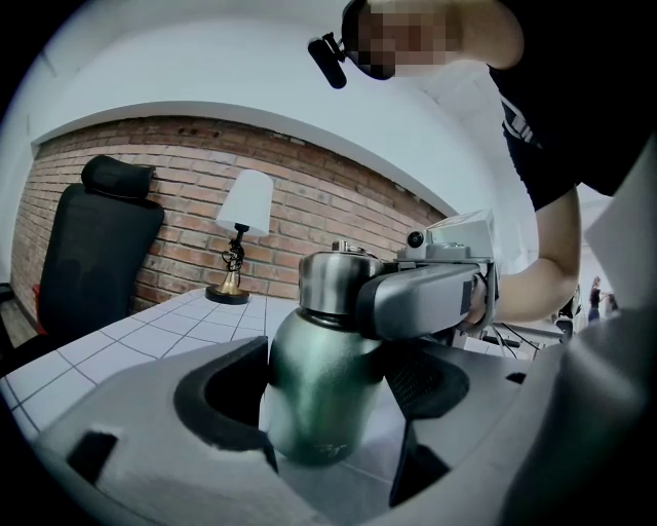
i need the depth for the bottle at pixel 318,360
Answer:
7.6 centimetres.
I'm trying to figure out how much farther back the spot at 209,240 is than the spot at 329,301. Any idea?
Answer:
Roughly 40.5 centimetres farther from the camera.
The spot at 421,249 or the spot at 453,202, which one's closer?
Answer:
The spot at 421,249 is in front.
Guess how far the spot at 352,396 is from the lens.
Answer:
Maybe 7.5 centimetres.
If I'm looking through this camera, how far away is the spot at 419,258?
Answer:
Roughly 14.0 centimetres.
Distance from the spot at 209,240 to the bottle at pixel 318,360?
Answer:
It's about 60.8 centimetres.
In this picture, how far from the camera is the spot at 325,135?
Answer:
The spot at 325,135 sits about 53.8 centimetres away.
